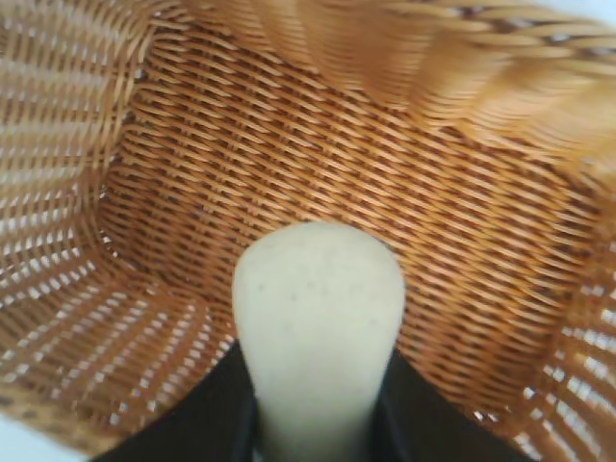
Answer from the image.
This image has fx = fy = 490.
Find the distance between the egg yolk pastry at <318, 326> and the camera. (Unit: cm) The camera is 8.1 cm from the egg yolk pastry at <318, 326>.
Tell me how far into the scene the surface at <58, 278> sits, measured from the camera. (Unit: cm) I'd say 22.7 cm.
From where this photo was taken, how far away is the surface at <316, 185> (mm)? Roughly 227 mm.
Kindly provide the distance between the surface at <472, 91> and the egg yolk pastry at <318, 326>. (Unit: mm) 131 mm
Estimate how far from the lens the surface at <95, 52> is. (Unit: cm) Approximately 21.0 cm.
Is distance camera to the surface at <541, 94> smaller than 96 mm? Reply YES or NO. NO
